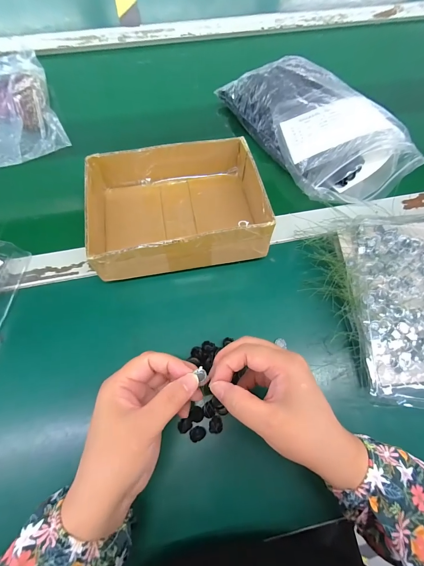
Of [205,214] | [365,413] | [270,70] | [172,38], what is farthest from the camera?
[172,38]

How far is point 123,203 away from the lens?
15.21 inches

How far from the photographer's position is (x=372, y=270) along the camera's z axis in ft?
1.039

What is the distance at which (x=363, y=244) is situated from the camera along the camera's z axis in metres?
0.331

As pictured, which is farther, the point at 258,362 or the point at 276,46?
the point at 276,46

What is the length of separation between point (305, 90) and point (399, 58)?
1.819ft

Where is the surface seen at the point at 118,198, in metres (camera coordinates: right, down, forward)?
(-0.130, -0.116, 0.388)

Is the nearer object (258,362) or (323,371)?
(258,362)

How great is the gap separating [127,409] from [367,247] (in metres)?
0.314

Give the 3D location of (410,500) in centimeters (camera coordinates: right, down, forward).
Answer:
(15.0, 16.5, 19.5)

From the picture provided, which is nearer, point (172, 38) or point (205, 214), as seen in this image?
point (205, 214)

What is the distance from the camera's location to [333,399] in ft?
0.962

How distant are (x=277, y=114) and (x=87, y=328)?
1.281 ft

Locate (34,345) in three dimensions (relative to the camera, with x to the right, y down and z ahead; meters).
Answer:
(-0.199, 0.071, 0.312)

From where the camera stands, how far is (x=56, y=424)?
284 mm

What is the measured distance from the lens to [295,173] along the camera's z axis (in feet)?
1.290

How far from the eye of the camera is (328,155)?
371 mm

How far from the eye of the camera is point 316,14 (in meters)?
0.562

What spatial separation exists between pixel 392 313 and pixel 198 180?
306mm

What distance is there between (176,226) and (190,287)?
3.48 inches

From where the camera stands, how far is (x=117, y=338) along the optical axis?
324 mm

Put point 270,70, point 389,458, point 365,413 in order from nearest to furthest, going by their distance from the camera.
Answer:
point 389,458 → point 365,413 → point 270,70

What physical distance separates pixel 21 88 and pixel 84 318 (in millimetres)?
381
